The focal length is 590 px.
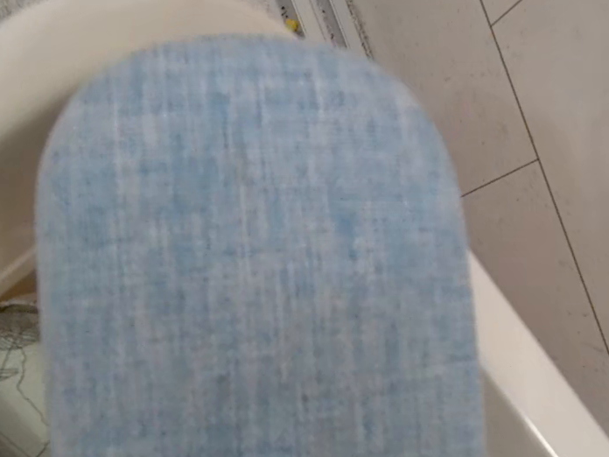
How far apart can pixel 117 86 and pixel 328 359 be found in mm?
39

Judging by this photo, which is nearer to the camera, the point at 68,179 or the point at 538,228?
the point at 68,179

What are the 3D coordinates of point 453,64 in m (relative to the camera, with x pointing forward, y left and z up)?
(0.309, -0.072, 0.071)

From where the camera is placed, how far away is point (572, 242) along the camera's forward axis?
10.93 inches

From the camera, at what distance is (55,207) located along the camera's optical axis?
0.220 feet

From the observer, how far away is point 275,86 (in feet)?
0.249

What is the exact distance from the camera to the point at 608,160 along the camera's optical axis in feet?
0.826

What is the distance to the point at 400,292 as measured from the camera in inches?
2.85

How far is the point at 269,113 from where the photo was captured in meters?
0.075

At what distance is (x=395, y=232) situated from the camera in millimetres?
74

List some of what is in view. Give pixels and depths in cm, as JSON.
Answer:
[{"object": "light blue case", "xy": [261, 418], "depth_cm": 6.5}]

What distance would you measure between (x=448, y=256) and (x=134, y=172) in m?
0.039

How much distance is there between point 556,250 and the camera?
0.943 feet

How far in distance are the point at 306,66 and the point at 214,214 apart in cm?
2.2

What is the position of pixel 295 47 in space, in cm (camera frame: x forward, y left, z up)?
(7.9, 0.1, 2.0)
